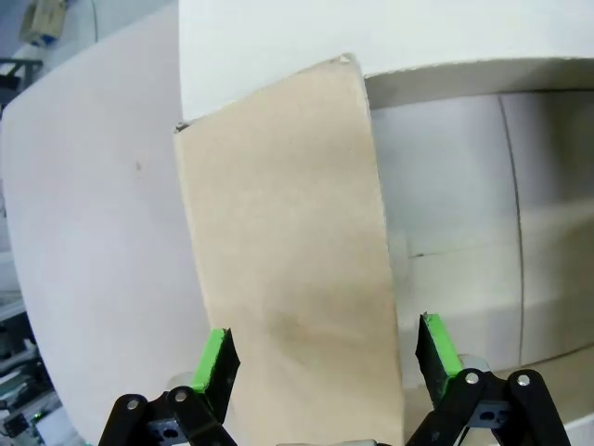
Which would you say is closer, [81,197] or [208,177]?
[208,177]

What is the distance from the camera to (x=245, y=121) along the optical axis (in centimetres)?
15.2

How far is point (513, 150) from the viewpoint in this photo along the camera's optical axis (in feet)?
0.767

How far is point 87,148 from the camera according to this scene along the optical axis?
0.332 metres

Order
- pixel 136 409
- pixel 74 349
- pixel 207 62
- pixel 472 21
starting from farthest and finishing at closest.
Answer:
pixel 74 349 > pixel 207 62 > pixel 472 21 > pixel 136 409

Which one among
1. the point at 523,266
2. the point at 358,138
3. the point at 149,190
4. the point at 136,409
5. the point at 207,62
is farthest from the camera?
the point at 149,190

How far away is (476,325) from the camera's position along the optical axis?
0.260 metres

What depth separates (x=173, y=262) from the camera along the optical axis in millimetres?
321

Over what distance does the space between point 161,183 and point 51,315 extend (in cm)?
30.0

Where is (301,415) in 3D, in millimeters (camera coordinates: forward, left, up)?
(163, -2, -101)

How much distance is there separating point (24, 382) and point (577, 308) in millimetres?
2040

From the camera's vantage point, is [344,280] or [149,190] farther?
[149,190]

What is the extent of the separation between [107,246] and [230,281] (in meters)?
0.242

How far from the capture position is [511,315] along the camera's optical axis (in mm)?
251

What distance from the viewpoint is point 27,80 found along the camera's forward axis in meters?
1.407

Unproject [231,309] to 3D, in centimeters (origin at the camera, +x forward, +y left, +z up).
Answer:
(18.4, 3.7, -4.6)

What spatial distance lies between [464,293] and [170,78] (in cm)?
33.9

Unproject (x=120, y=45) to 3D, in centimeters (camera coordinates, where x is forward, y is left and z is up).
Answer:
(30.6, 20.0, 20.6)

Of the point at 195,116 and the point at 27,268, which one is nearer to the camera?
the point at 195,116

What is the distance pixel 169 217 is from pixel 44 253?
0.241 meters

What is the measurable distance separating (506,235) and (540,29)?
16.8 centimetres

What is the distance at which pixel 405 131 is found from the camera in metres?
0.254

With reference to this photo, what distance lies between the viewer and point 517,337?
25.2cm
